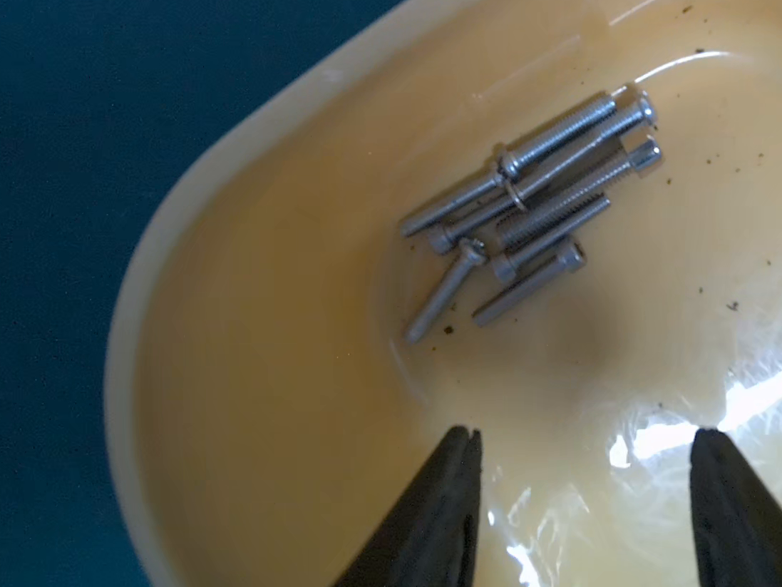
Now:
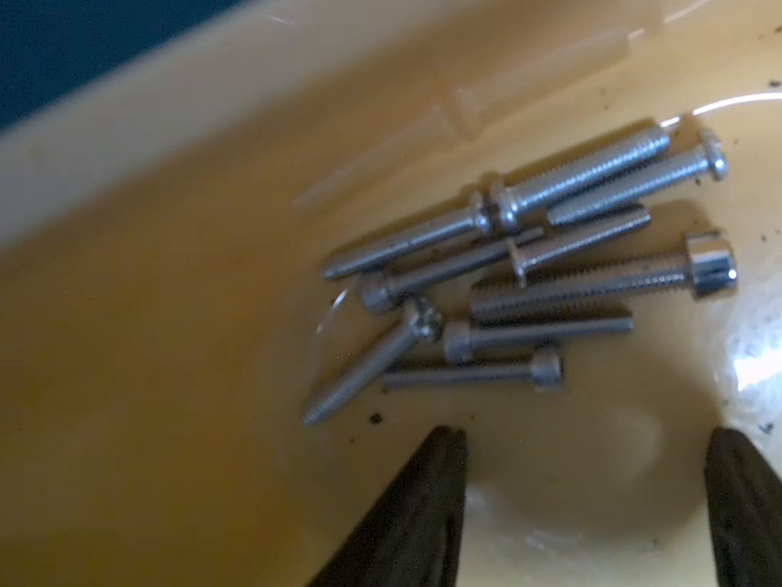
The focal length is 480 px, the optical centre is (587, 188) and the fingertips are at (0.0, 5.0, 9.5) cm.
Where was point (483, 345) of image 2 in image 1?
[521, 263]
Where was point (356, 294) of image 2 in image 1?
[426, 241]
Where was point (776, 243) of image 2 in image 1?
[718, 164]
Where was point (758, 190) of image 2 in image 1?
[698, 127]
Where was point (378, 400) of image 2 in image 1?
[449, 316]
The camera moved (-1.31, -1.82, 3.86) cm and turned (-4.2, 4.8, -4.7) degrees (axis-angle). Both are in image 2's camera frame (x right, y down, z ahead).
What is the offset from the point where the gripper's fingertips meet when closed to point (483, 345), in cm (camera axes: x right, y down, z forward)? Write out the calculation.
Same point in image 1: (521, 263)
Lens distortion: small
Corrected for the turn = (521, 263) rotated by (4.2, -4.8, 4.7) degrees = (476, 221)
Parallax in y = 221 - 345 = -124 px
Pixels from centre = 221 - 188 = 33 px
Depth = (focal length * move down - pixels from centre * move ahead) / parallax = (480 * (-1.82) - 33 * 3.86) / (-124) = (-873.6 - 127.38) / (-124) = -1000.98 / (-124) = 8.1 cm
Right of the camera = (x - centre x) * depth / focal length = (483 - 587) * 8.1 / 480 = -1.8 cm
Down from the camera = (y - centre y) * depth / focal length = (345 - 188) * 8.1 / 480 = 2.6 cm
Offset = (right, down, depth) - fingertips = (-1.8, 2.6, 8.1) - (0.0, 5.0, 9.5) = (-1.8, -2.4, -1.4) cm
Would the fingertips close on that exact spot? no
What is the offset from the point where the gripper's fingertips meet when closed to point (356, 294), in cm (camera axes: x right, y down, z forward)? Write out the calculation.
Same point in image 1: (426, 241)
Lens distortion: small
Corrected for the turn = (426, 241) rotated by (4.2, -4.8, 4.7) degrees = (378, 191)
Parallax in y = 191 - 294 = -103 px
Pixels from centre = 191 - 188 = 3 px
Depth = (focal length * move down - pixels from centre * move ahead) / parallax = (480 * (-1.82) - 3 * 3.86) / (-103) = (-873.6 - 11.58) / (-103) = -885.18 / (-103) = 8.6 cm
Right of the camera = (x - centre x) * depth / focal length = (356 - 587) * 8.6 / 480 = -4.1 cm
Down from the camera = (y - centre y) * depth / focal length = (294 - 188) * 8.6 / 480 = 1.9 cm
Offset = (right, down, depth) - fingertips = (-4.1, 1.9, 8.6) - (0.0, 5.0, 9.5) = (-4.1, -3.1, -0.9) cm
Would the fingertips close on that exact spot? no
